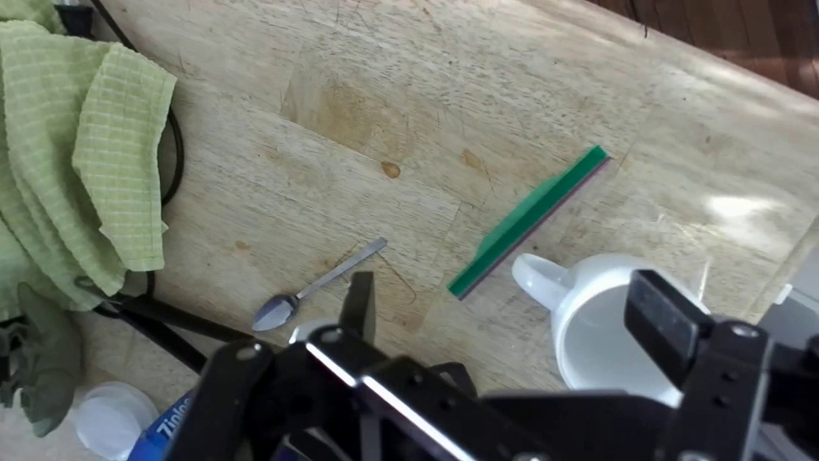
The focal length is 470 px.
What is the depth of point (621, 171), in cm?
36.0
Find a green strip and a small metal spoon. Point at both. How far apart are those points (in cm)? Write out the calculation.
Green strip: at (531, 220), depth ~ 37.9 cm
Small metal spoon: at (332, 274), depth ~ 41.7 cm
Difference across the image ~ 17.4 cm
Depth difference = 41.7 - 37.9 = 3.8 cm
Straight-line distance = sqrt(difference across the image**2 + depth difference**2) = sqrt(17.4**2 + 3.8**2) = 17.8 cm
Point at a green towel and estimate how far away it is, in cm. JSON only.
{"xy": [122, 153], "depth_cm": 39.7}
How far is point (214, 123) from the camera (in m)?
0.410
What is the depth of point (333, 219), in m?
0.410
